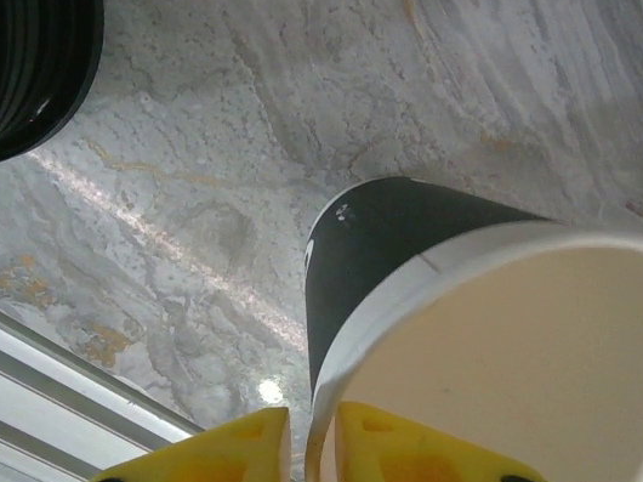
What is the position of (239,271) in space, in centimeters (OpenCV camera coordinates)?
(-3.2, 1.2, 18.3)

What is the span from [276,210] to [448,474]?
0.404ft

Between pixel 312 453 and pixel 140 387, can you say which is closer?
pixel 312 453

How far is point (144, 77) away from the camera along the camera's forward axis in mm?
155

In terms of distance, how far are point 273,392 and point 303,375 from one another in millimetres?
15

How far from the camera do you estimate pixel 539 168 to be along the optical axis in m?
0.188

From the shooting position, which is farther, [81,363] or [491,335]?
[81,363]

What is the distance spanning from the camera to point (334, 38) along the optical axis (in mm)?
161

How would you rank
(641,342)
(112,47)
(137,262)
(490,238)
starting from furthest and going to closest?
(137,262), (112,47), (641,342), (490,238)

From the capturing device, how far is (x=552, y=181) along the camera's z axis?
191mm

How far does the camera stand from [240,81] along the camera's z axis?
161mm

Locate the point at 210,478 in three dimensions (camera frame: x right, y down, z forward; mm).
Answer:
(-17, 36, 70)

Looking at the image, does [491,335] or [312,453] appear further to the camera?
[491,335]

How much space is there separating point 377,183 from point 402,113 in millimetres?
28

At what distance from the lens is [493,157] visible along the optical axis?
0.184m

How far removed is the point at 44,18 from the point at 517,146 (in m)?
0.160

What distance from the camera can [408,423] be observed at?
8.1cm

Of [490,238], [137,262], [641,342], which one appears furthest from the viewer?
[137,262]

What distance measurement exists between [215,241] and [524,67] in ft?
0.427

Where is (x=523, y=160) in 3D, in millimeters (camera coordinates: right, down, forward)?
(78, -31, 186)

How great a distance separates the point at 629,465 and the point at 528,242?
85 mm

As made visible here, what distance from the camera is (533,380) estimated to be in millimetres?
127

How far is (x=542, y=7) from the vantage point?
168 millimetres
